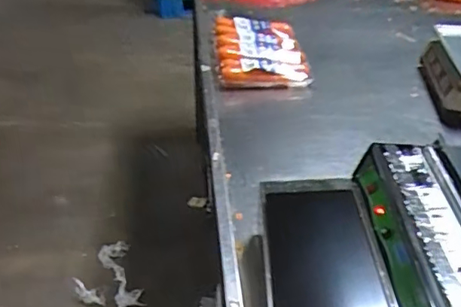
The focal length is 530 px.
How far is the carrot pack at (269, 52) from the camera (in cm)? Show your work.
Endpoints: (214, 52), (304, 53)
Actual span ≈ 23.0 cm
Apparent span = sqrt((304 - 214)^2 + (53 - 52)^2) = 90 px
Depth = focal length * actual span / apparent span = 530 * 23.0 / 90 = 135.4 cm
